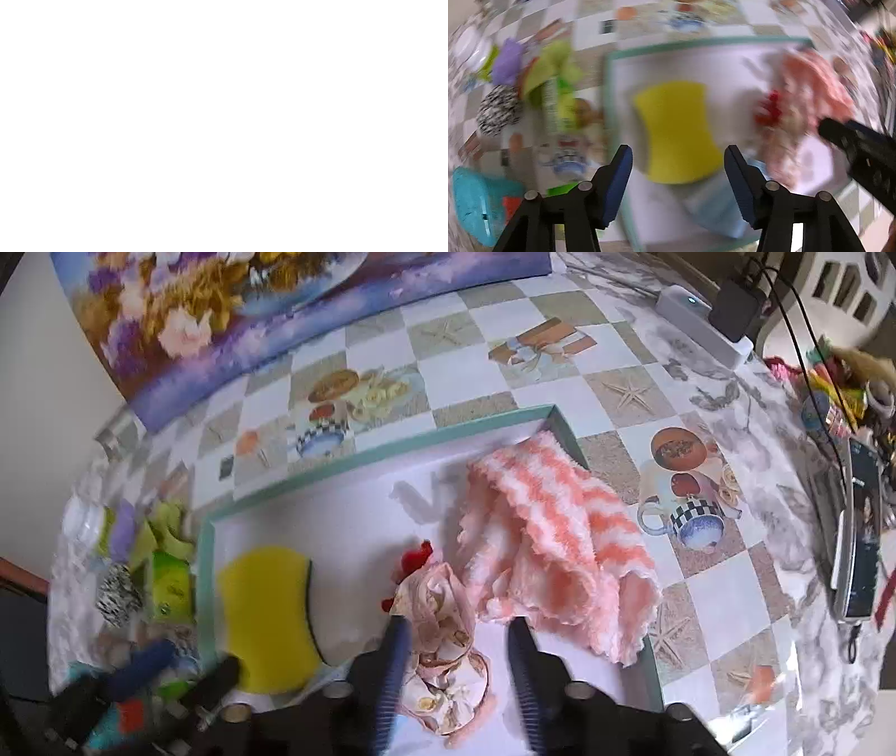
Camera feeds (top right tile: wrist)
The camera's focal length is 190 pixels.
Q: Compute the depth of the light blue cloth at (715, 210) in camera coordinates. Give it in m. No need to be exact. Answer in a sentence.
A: The light blue cloth at (715, 210) appears at a camera distance of 0.17 m.
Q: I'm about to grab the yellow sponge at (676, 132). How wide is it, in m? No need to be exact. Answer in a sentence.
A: The physical width of the yellow sponge at (676, 132) comes out to 0.06 m.
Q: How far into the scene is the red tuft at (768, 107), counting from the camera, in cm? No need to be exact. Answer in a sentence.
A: The depth of the red tuft at (768, 107) is 20 cm.
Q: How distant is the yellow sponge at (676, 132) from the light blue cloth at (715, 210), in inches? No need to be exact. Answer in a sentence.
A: The actual distance between the light blue cloth at (715, 210) and the yellow sponge at (676, 132) is close to 4 in.
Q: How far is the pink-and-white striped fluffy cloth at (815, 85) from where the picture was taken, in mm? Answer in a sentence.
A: From the lens, the pink-and-white striped fluffy cloth at (815, 85) is about 190 mm away.
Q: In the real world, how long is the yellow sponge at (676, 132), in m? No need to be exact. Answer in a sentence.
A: Judging from the image, the yellow sponge at (676, 132) is about 0.10 m long.
